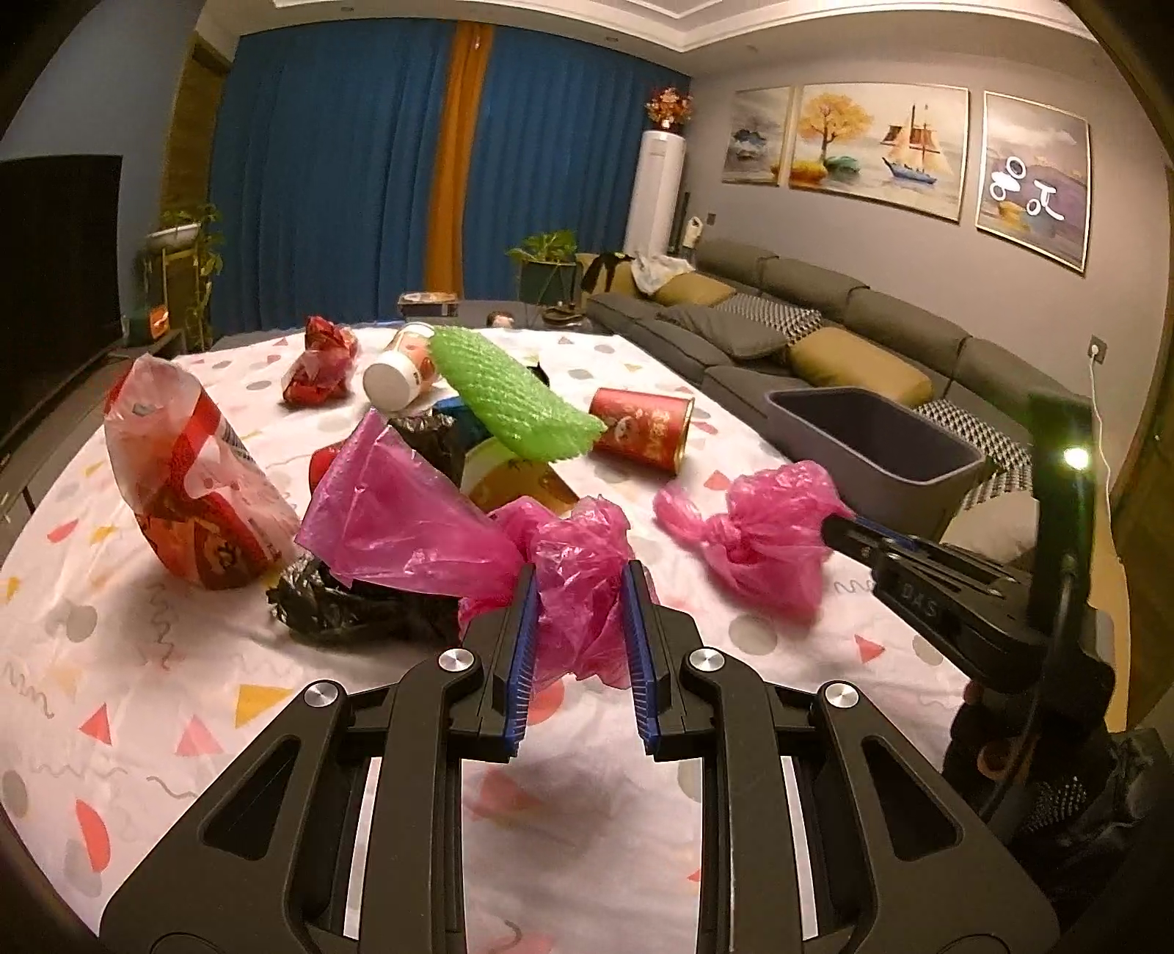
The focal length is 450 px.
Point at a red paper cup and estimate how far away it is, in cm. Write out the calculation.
Pixel: (646, 425)
Opposite edges: (631, 458), (644, 393)
Size in pixels = sqrt((644 - 631)^2 + (458 - 393)^2) = 66 px
True size ≈ 5.5 cm
Distance = focal length * true size / size in pixels = 450 * 5.5 / 66 = 37.5 cm
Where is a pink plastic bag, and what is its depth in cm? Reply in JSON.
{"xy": [768, 551], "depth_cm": 23.8}
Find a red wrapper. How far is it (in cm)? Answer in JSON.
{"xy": [320, 376], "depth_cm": 37.8}
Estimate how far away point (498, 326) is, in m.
1.392
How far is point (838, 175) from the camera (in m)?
1.822
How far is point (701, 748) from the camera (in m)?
0.064
